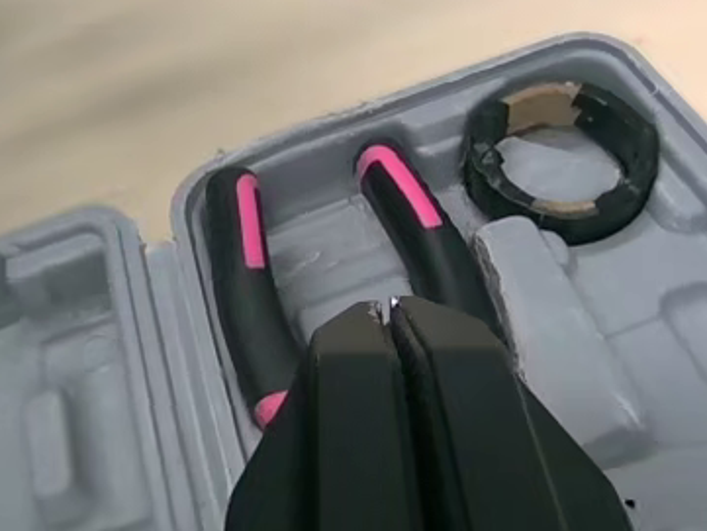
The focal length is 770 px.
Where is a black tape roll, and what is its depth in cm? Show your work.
Location: (578, 106)
Edge pixels: (468, 127), (650, 188)
Size in pixels = √((650 - 468)² + (188 - 127)²) = 192 px
Real size ≈ 4.4 cm
Distance = focal length × real size / size in pixels = 770 × 4.4 / 192 = 17.6 cm
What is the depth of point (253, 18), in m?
0.278
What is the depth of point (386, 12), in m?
0.263
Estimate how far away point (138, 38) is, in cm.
28.7
